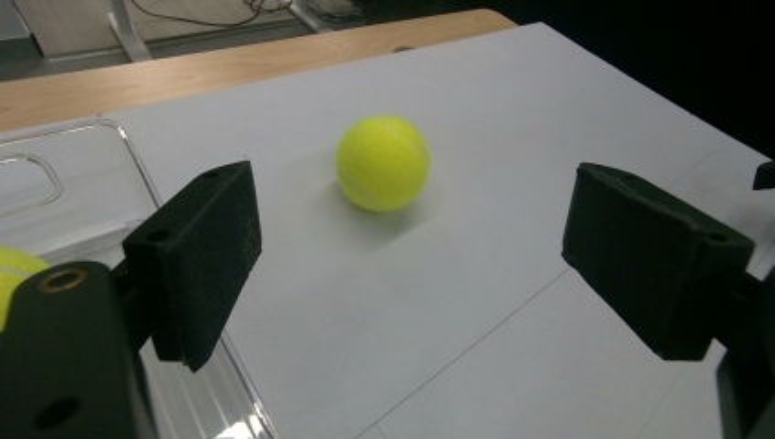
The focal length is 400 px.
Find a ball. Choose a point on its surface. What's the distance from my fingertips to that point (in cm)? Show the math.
Where the fingertips would meet: at (404, 202), depth: about 10.8 cm
Ball: at (382, 163), depth: about 24.9 cm
Forward = object depth - fingertip depth = 24.9 - 10.8 = 14.1 cm
Right of the fingertips: about -0.8 cm
Down from the fingertips: about -3.1 cm
Distance = sqrt(forward^2 + right^2 + down^2) = sqrt(14.1^2 + (-0.8)^2 + (-3.1)^2) = 14.5 cm
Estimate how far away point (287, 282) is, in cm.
24.2
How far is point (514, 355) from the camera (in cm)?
24.0
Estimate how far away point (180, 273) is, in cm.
6.9
